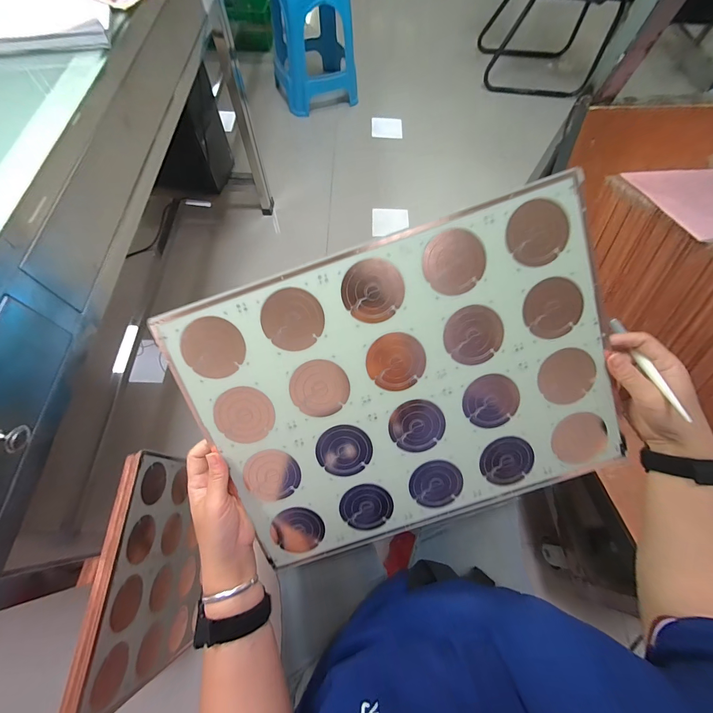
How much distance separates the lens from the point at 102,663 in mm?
410

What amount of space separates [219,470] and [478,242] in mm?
362

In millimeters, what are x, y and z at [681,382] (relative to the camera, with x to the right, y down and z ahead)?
(334, 27, 329)

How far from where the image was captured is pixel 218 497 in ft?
1.113

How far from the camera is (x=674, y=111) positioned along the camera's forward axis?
54.0 cm

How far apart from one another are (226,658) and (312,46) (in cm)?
219.7

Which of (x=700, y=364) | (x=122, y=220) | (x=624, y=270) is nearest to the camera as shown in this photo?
(x=122, y=220)

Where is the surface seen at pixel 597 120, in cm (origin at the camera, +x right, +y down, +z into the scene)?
(40.9, -40.1, 54.3)

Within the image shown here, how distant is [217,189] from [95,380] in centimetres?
73.3

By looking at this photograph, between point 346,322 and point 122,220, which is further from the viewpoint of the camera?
point 122,220

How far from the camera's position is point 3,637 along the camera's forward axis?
32.76 inches

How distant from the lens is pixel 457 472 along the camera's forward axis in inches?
14.93

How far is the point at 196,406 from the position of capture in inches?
13.48

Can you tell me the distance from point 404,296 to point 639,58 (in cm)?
55.6

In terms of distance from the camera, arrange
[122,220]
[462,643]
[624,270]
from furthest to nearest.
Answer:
[624,270], [122,220], [462,643]

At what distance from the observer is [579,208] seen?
1.041 ft

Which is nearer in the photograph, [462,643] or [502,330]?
[462,643]

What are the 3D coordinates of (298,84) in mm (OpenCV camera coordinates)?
(-258, -1208, 1423)

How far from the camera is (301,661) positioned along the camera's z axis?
0.453 meters

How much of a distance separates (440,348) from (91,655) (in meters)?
0.567

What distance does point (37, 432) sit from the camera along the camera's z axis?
344mm

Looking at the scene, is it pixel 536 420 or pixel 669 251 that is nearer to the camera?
pixel 536 420

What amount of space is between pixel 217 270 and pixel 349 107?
1.077 m
